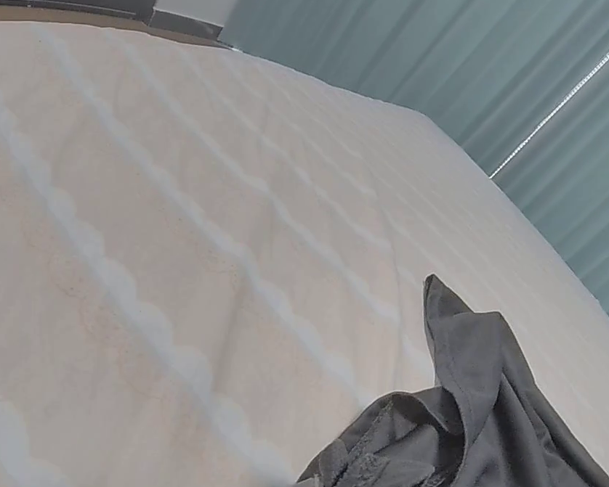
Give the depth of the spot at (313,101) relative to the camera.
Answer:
About 56.9 cm.
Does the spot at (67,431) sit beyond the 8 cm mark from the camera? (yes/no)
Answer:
Yes
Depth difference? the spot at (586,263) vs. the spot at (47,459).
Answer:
It's 121.5 cm farther away.
